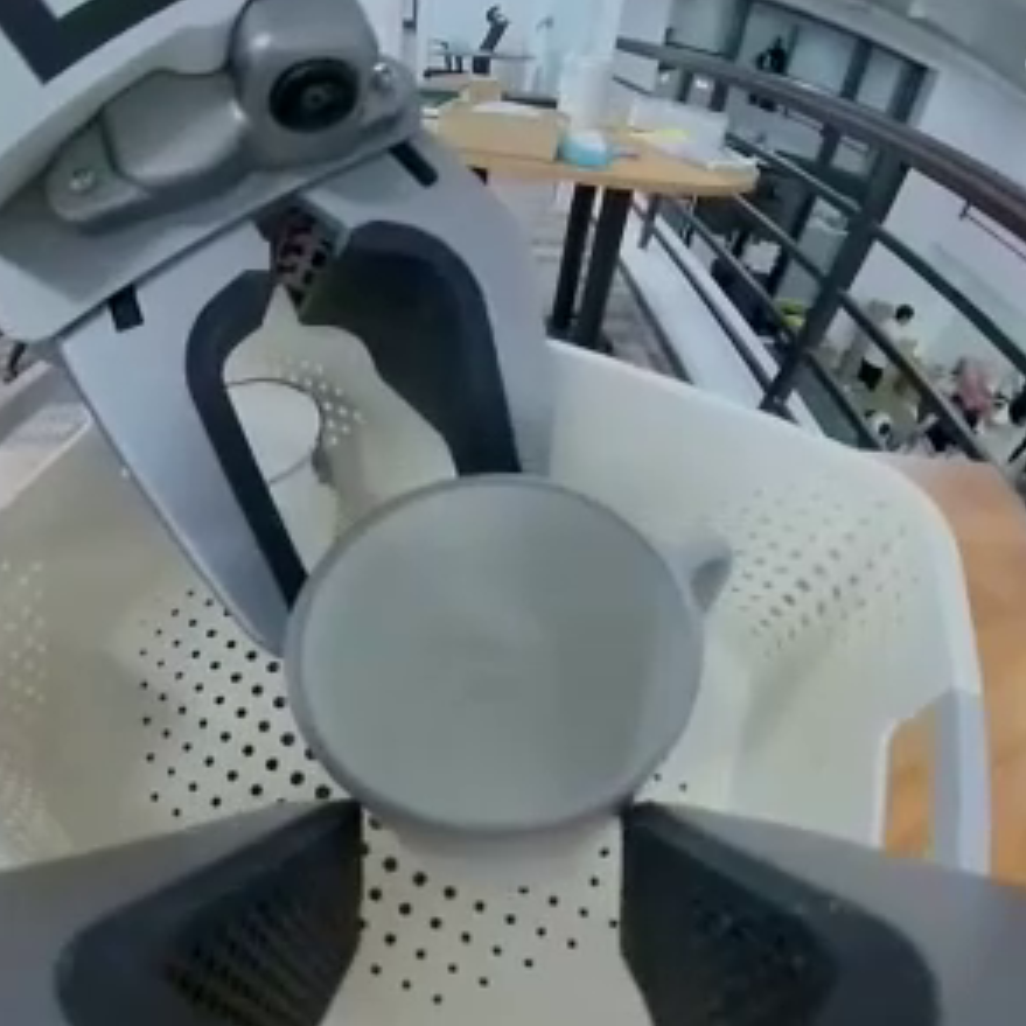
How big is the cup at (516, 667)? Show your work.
Real span: about 7.7 cm
Edge pixels: (305, 591), (681, 727)
Apparent span = sqrt((681 - 305)^2 + (727 - 591)^2) = 400 px
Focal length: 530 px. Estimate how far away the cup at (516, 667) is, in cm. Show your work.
Distance from the camera = focal length * real span / apparent span = 530 * 7.7 / 400 = 10.2 cm
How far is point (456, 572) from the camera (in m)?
0.11
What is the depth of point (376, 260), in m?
0.12
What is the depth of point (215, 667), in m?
0.26
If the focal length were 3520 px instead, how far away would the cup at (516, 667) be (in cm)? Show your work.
Distance from the camera = focal length * real span / apparent span = 3520 * 7.7 / 400 = 67.8 cm
